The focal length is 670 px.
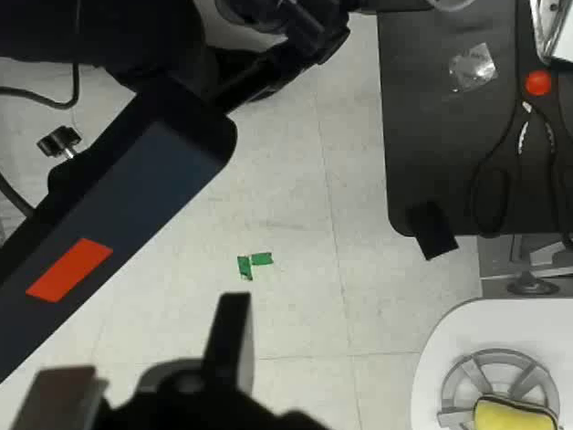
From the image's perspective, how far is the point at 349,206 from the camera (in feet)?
4.256

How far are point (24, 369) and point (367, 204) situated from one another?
0.922 meters

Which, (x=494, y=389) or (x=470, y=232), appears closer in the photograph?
(x=470, y=232)

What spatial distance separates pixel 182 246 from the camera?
1.419 metres

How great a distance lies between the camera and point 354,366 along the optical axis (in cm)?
136.9

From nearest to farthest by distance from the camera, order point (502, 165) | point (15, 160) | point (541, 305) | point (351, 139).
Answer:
point (502, 165), point (541, 305), point (351, 139), point (15, 160)

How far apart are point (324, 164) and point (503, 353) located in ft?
2.020

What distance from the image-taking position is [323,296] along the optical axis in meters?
1.352

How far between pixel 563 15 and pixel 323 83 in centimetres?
82.2

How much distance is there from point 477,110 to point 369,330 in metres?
0.893

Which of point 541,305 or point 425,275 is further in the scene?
point 425,275

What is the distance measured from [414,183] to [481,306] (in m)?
0.308

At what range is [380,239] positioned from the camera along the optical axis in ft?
4.250

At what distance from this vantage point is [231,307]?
147mm

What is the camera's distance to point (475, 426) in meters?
0.750

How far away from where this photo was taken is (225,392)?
0.112m

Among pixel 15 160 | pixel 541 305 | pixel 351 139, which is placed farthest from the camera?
pixel 15 160

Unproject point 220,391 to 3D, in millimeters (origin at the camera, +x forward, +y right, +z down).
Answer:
(112, -11, 30)

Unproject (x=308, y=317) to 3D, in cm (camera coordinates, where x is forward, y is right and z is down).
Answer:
(136.9, 4.7, 21.1)

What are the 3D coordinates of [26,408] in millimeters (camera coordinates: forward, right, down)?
(107, -41, 31)

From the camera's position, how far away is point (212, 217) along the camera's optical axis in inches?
54.60

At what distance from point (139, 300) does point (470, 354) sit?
881 mm
